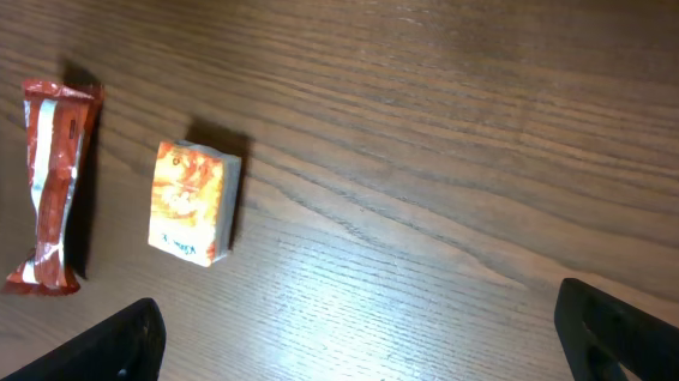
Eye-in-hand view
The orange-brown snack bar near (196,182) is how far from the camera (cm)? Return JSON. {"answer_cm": 24.9}
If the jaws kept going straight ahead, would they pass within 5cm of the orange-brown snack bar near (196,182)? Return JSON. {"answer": false}
